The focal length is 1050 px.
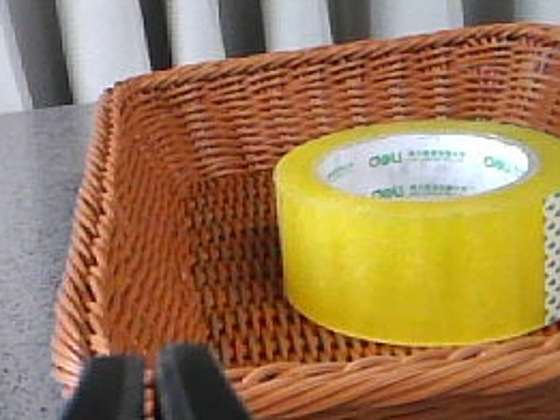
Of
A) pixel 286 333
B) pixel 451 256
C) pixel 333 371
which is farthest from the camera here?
pixel 286 333

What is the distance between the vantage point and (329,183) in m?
0.414

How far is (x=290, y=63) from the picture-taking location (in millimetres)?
553

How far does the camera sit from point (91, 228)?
367mm

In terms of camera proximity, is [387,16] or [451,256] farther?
[387,16]

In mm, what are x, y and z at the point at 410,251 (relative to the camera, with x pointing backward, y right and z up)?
(-360, 43, -14)

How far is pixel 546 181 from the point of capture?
1.226ft

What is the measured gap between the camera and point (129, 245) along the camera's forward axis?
37.8cm

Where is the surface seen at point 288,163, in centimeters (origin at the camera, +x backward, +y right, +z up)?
(-42.4, 0.3, 1.9)

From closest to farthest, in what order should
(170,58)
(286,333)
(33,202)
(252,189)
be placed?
(286,333), (252,189), (33,202), (170,58)

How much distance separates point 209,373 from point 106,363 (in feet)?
0.038

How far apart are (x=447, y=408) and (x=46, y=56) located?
575 millimetres

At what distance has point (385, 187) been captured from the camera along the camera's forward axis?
1.420 feet

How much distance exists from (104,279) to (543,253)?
0.486 ft

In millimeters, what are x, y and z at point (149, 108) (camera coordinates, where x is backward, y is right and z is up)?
(-540, -68, 53)

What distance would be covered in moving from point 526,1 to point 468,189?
42.1cm

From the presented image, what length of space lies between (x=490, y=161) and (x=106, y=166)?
152 millimetres

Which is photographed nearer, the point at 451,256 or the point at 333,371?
the point at 333,371

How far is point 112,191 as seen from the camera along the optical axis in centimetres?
39.8

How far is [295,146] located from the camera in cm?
55.9

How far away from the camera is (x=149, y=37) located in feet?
2.541

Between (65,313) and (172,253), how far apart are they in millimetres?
131

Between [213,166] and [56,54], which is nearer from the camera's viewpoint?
[213,166]
